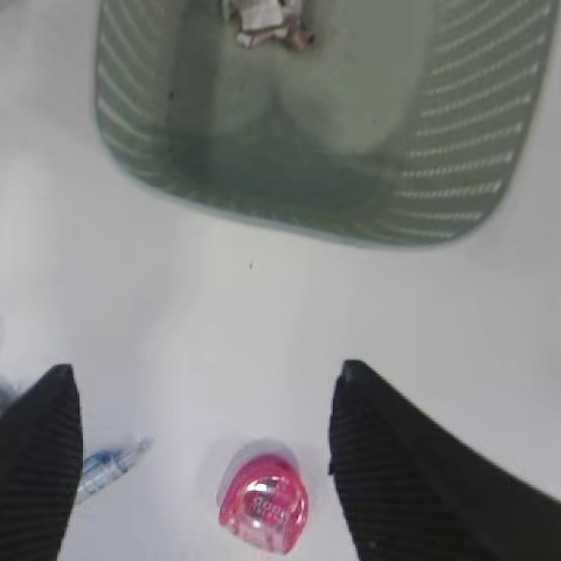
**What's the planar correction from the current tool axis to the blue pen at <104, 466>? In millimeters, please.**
Left 45 millimeters, then down 130 millimeters.

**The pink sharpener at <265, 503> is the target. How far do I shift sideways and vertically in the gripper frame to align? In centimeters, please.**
Right 3.0 centimeters, then down 14.0 centimeters.

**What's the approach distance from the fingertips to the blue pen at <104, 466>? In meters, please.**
0.110 meters.

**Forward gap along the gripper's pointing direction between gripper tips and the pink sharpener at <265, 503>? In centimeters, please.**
9.6 centimeters.

